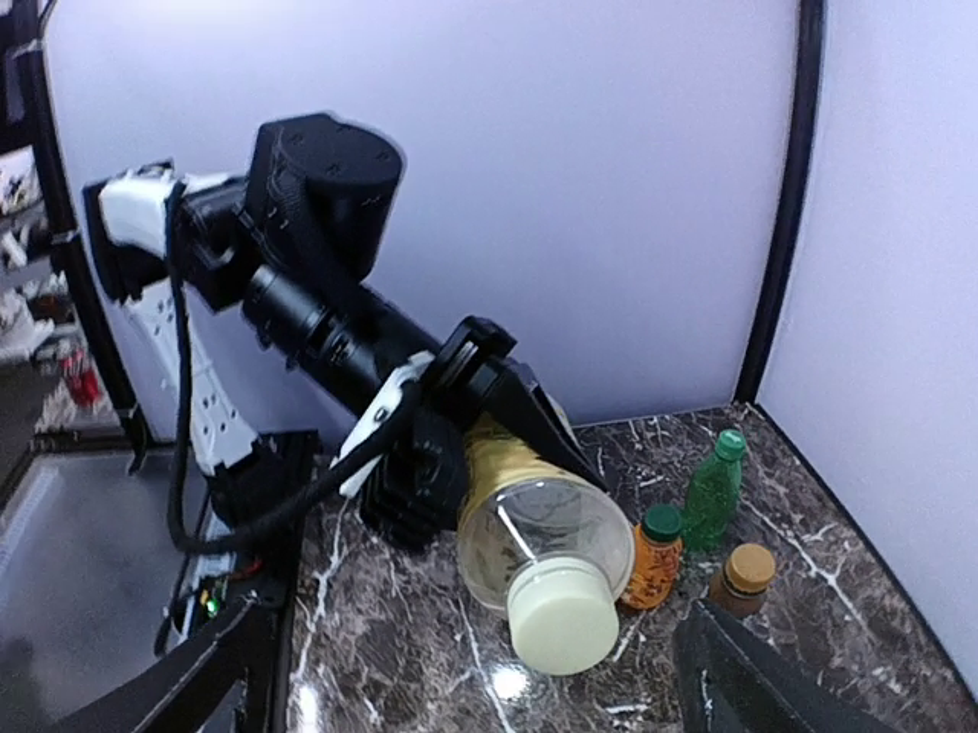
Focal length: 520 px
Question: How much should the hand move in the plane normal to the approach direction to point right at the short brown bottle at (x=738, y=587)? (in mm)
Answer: Shift 201 mm to the right and 212 mm down.

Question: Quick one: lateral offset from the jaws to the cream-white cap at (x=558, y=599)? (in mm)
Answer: Looks like 21 mm to the right.

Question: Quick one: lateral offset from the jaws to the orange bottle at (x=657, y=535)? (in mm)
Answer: Looks like 168 mm to the right.

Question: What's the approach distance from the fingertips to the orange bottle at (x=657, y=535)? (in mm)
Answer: 277 mm.

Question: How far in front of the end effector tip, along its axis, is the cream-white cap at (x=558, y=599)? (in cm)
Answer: 2.6 cm.

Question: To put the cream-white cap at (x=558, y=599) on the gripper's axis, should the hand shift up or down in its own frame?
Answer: To aim directly at the cream-white cap at (x=558, y=599), the end effector must shift, in its own frame, down.

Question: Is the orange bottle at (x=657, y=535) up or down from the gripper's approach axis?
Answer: In the gripper's frame, pointing straight at the orange bottle at (x=657, y=535) requires the gripper to move down.

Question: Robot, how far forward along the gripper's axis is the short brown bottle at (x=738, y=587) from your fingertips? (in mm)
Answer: 175 mm or so.

